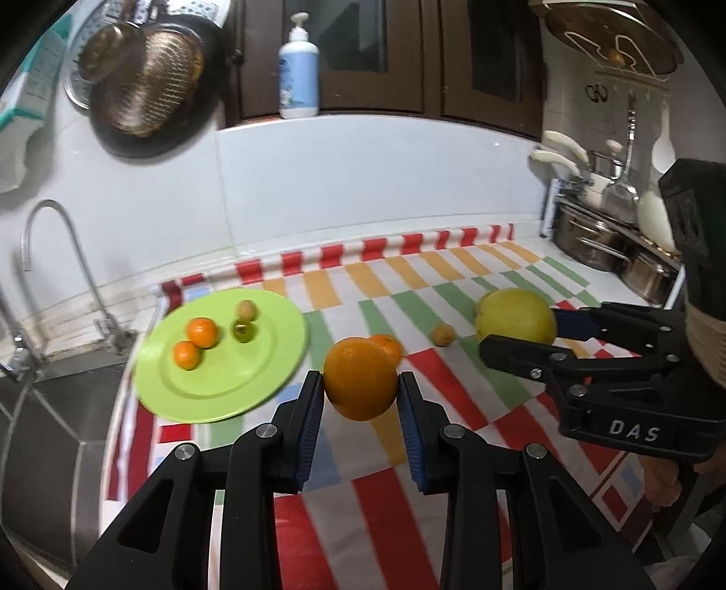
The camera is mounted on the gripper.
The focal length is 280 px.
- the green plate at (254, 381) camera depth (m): 0.252
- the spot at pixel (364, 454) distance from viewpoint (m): 0.203
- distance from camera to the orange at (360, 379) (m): 0.108
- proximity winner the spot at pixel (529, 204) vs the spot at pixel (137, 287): spot at pixel (137, 287)
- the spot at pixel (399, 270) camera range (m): 0.449
